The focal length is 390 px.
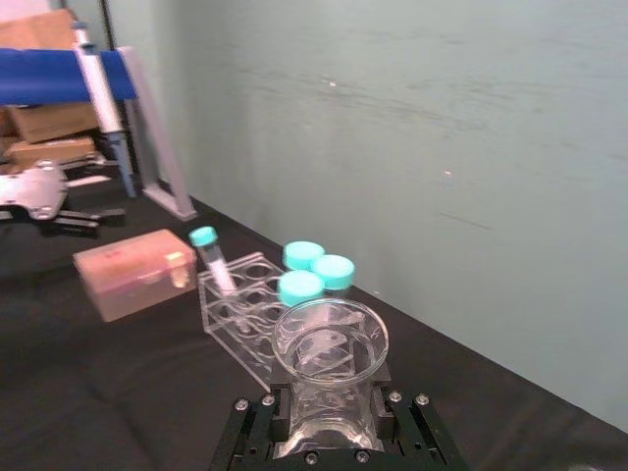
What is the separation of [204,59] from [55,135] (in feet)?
2.933

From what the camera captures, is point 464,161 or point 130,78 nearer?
point 130,78

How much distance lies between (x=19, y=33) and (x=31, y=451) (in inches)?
66.41

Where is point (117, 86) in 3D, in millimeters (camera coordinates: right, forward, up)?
(-290, 569, 223)

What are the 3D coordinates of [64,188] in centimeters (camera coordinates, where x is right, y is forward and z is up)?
(-24.6, 38.0, 4.7)

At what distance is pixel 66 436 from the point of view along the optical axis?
308mm

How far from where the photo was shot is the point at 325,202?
3.407ft

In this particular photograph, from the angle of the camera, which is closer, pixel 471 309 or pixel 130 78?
pixel 130 78

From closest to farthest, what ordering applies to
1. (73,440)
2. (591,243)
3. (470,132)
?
(73,440) < (591,243) < (470,132)

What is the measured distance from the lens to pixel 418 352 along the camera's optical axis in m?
0.401

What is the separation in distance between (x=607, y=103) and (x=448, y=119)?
9.60 inches

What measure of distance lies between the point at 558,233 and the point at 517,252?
0.081 m

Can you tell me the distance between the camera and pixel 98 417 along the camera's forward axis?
324 millimetres

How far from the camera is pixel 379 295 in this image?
100.6 cm

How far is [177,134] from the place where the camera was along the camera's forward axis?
1.544 metres

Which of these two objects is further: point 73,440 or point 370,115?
point 370,115

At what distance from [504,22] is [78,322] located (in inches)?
28.78

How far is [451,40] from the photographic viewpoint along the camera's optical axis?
0.670 metres

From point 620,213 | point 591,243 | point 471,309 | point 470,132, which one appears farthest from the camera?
point 471,309

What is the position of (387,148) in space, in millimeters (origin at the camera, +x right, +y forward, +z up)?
(162, 840, 192)

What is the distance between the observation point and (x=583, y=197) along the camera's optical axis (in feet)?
1.955

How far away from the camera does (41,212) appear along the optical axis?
355 millimetres

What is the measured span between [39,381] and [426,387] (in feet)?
1.183
